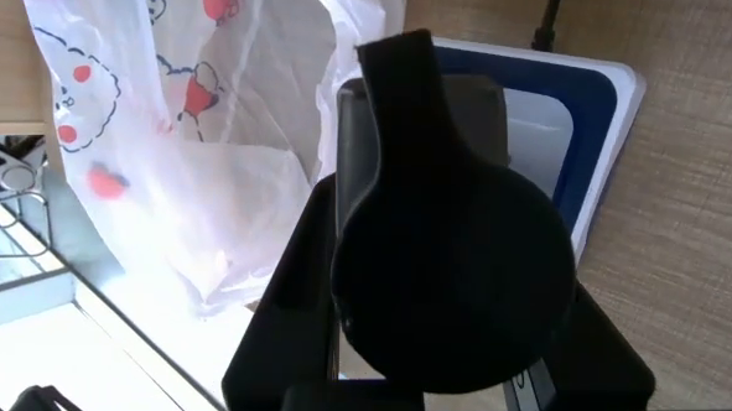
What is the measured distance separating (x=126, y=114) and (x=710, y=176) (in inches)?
13.55

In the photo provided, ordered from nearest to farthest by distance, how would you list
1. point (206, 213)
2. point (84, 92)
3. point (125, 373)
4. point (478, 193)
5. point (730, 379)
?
point (478, 193) < point (730, 379) < point (84, 92) < point (206, 213) < point (125, 373)

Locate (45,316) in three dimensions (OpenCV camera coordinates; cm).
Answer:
(-182.9, 63.3, 231.2)

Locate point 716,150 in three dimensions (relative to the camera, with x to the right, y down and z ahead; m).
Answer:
(0.154, -0.024, 0.175)

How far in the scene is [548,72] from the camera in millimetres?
160

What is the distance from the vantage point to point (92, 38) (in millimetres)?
247

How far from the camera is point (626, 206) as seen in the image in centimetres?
19.7

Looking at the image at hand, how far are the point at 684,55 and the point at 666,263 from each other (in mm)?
95

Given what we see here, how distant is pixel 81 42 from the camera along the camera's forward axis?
245mm

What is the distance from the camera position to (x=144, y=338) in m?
2.109

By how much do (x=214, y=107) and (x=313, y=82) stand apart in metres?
0.112

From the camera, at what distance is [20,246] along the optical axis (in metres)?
2.433

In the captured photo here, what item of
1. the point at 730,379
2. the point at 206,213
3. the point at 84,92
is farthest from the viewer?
the point at 206,213

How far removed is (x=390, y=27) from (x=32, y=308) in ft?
9.404

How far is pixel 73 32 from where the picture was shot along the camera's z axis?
0.242 meters

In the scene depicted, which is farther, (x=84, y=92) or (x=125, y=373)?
(x=125, y=373)

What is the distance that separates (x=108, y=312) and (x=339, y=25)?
8.416ft

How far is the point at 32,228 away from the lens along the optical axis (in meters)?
2.505

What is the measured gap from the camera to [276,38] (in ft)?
1.005

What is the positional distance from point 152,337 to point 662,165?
2350 millimetres

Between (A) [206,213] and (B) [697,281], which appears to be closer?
(B) [697,281]

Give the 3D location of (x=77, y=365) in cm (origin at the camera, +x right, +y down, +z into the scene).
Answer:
(-151.1, 84.1, 212.0)

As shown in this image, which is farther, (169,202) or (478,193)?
(169,202)
